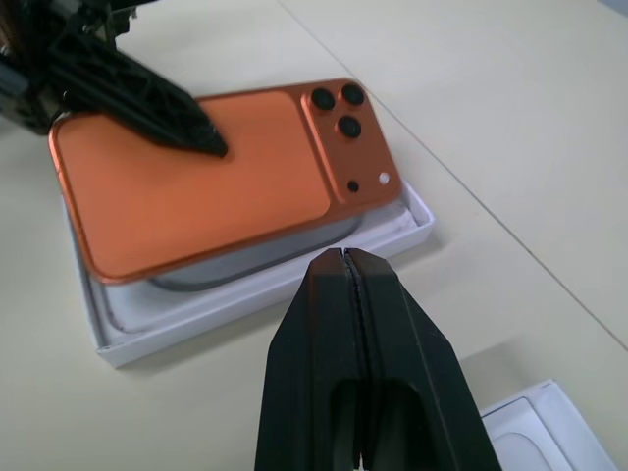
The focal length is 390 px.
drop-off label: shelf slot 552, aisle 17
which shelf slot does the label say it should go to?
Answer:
it should go to shelf slot 552.
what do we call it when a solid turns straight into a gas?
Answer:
sublimation
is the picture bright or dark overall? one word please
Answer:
bright
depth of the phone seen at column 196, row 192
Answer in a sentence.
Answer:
The phone seen at column 196, row 192 is at a depth of 16.7 cm.
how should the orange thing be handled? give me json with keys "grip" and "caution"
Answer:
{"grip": "hold it gently by the edges", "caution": "avoid pressing on the camera lenses"}
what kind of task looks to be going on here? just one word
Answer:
packing
